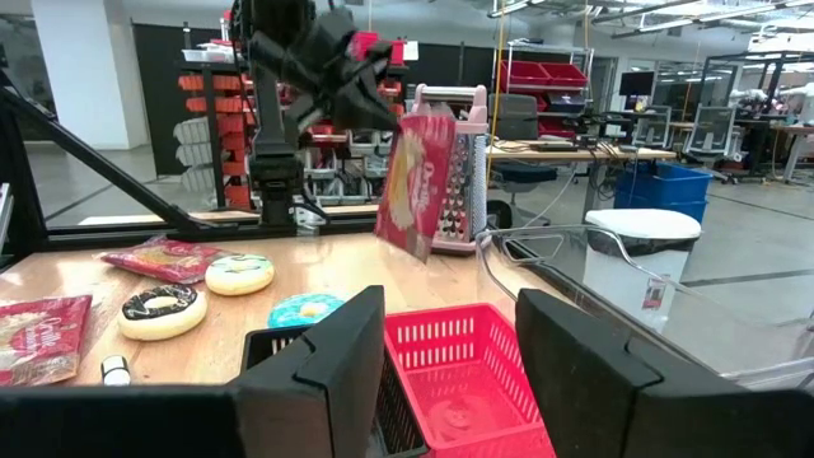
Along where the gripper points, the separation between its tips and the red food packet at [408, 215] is 33.1 centimeters.
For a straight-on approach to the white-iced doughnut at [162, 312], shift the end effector 26.4 centimeters to the left and 17.0 centimeters down.
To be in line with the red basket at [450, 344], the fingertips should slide 2.9 centimeters to the right.
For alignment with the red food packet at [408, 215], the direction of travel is left.
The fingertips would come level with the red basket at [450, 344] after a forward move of 22.7 centimeters.
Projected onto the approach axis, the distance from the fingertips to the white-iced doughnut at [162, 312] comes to 26.7 centimeters.
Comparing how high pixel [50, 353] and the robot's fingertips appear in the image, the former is lower.
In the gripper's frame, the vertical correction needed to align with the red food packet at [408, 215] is 8.6 centimeters down.
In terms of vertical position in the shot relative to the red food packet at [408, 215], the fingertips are further down.
